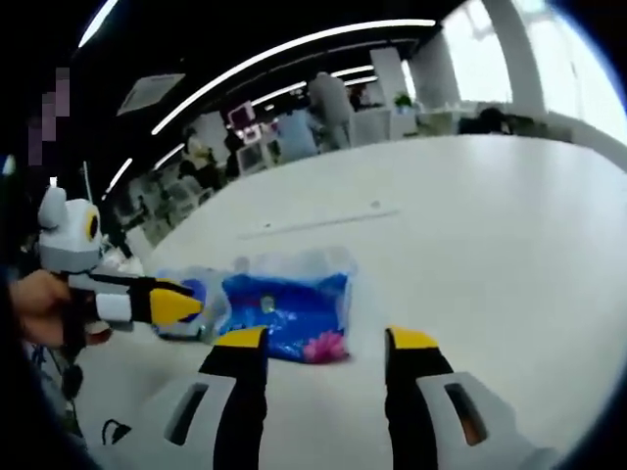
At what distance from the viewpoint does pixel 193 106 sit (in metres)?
3.658

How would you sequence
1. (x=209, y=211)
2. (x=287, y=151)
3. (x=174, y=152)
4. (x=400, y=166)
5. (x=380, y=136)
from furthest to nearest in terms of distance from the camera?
(x=174, y=152) → (x=287, y=151) → (x=380, y=136) → (x=209, y=211) → (x=400, y=166)

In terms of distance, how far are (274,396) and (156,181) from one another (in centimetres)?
587.3

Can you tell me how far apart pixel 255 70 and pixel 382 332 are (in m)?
5.537

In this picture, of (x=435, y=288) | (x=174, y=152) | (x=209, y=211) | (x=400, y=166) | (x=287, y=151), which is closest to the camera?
(x=435, y=288)

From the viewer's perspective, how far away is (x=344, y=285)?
158 mm

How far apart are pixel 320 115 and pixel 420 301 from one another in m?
2.522

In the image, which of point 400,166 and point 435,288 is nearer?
point 435,288

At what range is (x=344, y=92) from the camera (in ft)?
6.485

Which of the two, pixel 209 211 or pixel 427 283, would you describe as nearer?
pixel 427 283

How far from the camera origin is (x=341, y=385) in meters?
0.124

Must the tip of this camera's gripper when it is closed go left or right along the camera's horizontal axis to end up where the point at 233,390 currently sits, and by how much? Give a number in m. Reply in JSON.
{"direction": "left", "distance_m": 0.042}

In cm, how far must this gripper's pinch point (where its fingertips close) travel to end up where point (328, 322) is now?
3.5

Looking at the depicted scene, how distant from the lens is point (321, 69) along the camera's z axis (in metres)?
3.862

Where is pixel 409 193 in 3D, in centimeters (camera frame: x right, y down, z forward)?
(15.1, -7.9, 33.6)

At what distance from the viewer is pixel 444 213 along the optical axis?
0.259 meters

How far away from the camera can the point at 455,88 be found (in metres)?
2.618

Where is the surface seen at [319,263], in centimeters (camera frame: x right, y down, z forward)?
(-0.3, 2.2, 18.4)

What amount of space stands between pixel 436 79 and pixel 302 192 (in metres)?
4.998

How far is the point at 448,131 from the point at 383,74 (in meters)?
2.839

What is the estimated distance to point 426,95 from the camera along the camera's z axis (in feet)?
12.375

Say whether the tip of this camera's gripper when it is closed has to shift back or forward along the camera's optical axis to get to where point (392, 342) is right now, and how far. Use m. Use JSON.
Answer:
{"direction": "back", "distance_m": 0.044}

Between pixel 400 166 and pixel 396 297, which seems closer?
pixel 396 297

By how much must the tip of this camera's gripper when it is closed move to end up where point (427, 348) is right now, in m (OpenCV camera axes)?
(0.036, -0.006, -0.052)

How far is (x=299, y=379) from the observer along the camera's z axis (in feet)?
0.444

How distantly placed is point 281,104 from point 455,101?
10.997 feet

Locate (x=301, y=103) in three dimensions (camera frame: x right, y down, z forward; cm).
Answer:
(-31.3, -195.1, 252.0)
